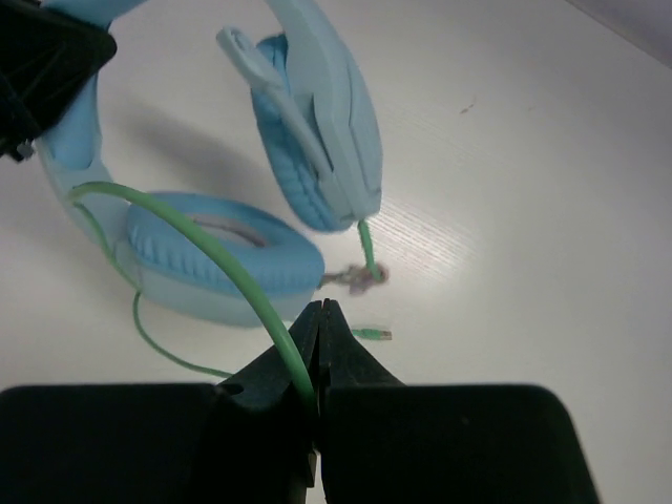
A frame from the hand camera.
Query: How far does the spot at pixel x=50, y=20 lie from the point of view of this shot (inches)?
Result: 8.1 inches
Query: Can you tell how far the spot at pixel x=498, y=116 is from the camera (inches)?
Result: 18.7 inches
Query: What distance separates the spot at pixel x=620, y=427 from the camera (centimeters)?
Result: 48.3 centimeters
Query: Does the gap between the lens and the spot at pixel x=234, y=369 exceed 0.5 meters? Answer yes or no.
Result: no
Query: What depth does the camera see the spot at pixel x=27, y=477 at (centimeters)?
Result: 2.9 centimeters
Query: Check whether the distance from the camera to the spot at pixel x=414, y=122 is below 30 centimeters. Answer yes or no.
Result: no
